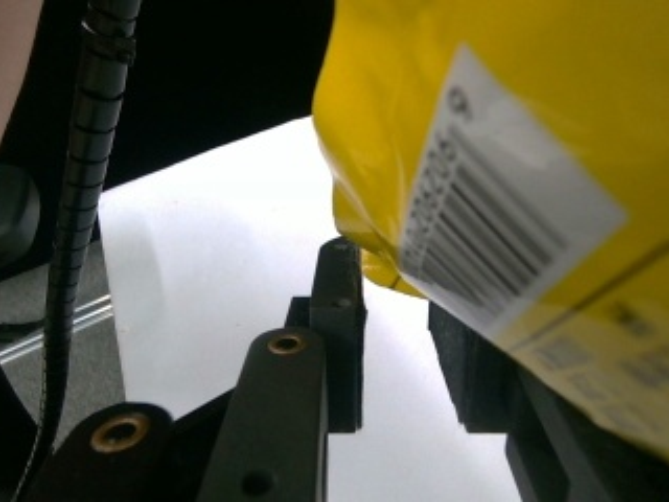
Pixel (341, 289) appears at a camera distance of 9.0 cm.
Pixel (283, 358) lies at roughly 7.3 cm from the camera.
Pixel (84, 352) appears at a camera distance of 119.6 cm.
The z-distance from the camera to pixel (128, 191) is 39.4 cm.
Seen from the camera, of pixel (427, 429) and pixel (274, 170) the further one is pixel (274, 170).
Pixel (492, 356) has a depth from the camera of 8.2 cm.
